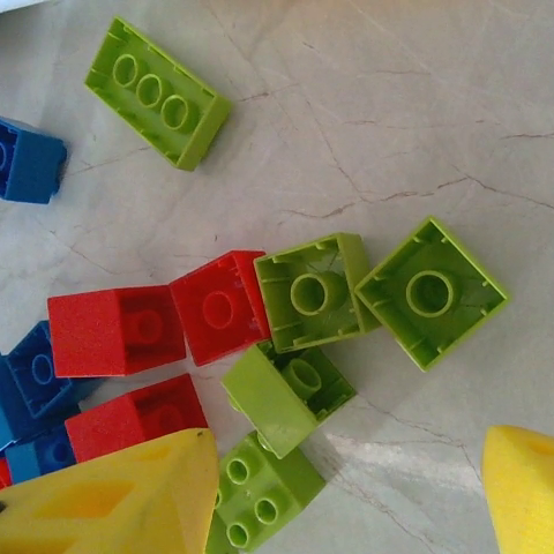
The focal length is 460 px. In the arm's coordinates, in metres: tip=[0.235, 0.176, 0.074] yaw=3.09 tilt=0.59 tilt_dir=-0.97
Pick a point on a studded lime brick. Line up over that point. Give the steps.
Studded lime brick: pixel (260, 502)
Where the gripper would land: (418, 382)
Error right in the image ≈ -0.048 m
Error up in the image ≈ -0.040 m
Image right, in the arm's axes = (cos(yaw), sin(yaw)) = (cos(3.09), sin(3.09)) = (-0.999, 0.052)
Image up, in the arm's axes = (-sin(yaw), cos(yaw)) = (-0.052, -0.999)
Move = error right × image right + error up × image up = -0.048 × (-0.999, 0.052) + (-0.040) × (-0.052, -0.999) = (0.050, 0.037) m
New position = tip + move = (0.235, 0.176) + (0.050, 0.037) = (0.285, 0.213) m
Length of the move = √(0.050² + 0.037²) = 0.062 m
Lined up already (within 0.02 m)? 0.062 ≥ 0.02, so no
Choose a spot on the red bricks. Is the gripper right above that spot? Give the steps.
Red bricks: pixel (214, 306)
Where the gripper would land: (418, 382)
Error right in the image ≈ -0.065 m
Error up in the image ≈ 0.026 m
Image right, in the arm's axes = (cos(yaw), sin(yaw)) = (cos(3.09), sin(3.09)) = (-0.999, 0.052)
Image up, in the arm's axes = (-sin(yaw), cos(yaw)) = (-0.052, -0.999)
Move = error right × image right + error up × image up = -0.065 × (-0.999, 0.052) + 0.026 × (-0.052, -0.999) = (0.064, -0.029) m
New position = tip + move = (0.235, 0.176) + (0.064, -0.029) = (0.299, 0.147) m
Length of the move = √(0.064² + (-0.029)²) = 0.070 m
Lined up (within 0.02 m)? 0.070 ≥ 0.02, so no
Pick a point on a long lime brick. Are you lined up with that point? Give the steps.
Long lime brick: pixel (156, 75)
Where the gripper would land: (418, 382)
Error right in the image ≈ -0.099 m
Error up in the image ≈ 0.115 m
Image right, in the arm's axes = (cos(yaw), sin(yaw)) = (cos(3.09), sin(3.09)) = (-0.999, 0.052)
Image up, in the arm's axes = (-sin(yaw), cos(yaw)) = (-0.052, -0.999)
Move = error right × image right + error up × image up = -0.099 × (-0.999, 0.052) + 0.115 × (-0.052, -0.999) = (0.093, -0.120) m
New position = tip + move = (0.235, 0.176) + (0.093, -0.120) = (0.328, 0.056) m
Length of the move = √(0.093² + (-0.120)²) = 0.152 m
Lined up (within 0.02 m)? 0.152 ≥ 0.02, so no
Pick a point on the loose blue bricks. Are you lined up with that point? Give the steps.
Loose blue bricks: pixel (17, 156)
Where the gripper would land: (418, 382)
Error right in the image ≈ -0.166 m
Error up in the image ≈ 0.089 m
Image right, in the arm's axes = (cos(yaw), sin(yaw)) = (cos(3.09), sin(3.09)) = (-0.999, 0.052)
Image up, in the arm's axes = (-sin(yaw), cos(yaw)) = (-0.052, -0.999)
Move = error right × image right + error up × image up = -0.166 × (-0.999, 0.052) + 0.089 × (-0.052, -0.999) = (0.161, -0.098) m
New position = tip + move = (0.235, 0.176) + (0.161, -0.098) = (0.396, 0.078) m
Length of the move = √(0.161² + (-0.098)²) = 0.188 m
Lined up (within 0.02 m)? 0.188 ≥ 0.02, so no
